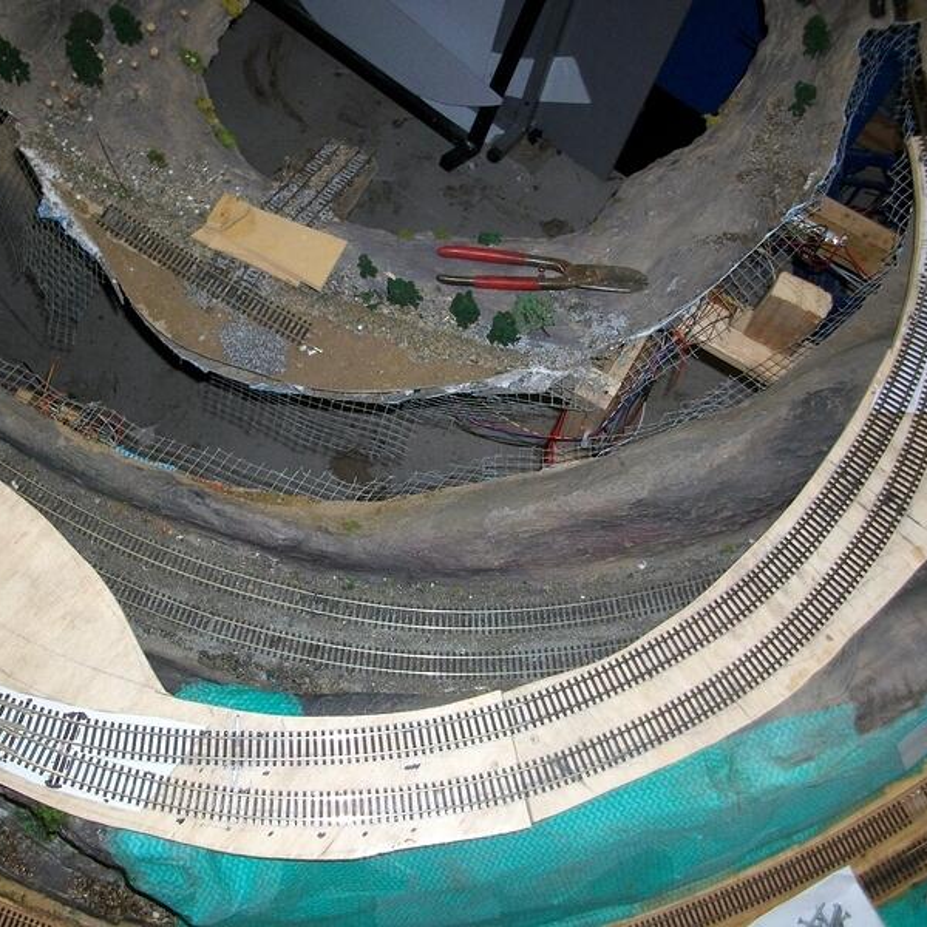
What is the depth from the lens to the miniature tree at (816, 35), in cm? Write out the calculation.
Edge pixels: (816, 14), (816, 57)
Actual size across the view ~ 5.4 cm
Apparent size = 57 - 14 = 43 px
Focal length ~ 1140 px
Distance from the camera = focal length * actual size / apparent size = 1140 * 5.4 / 43 = 143.2 cm
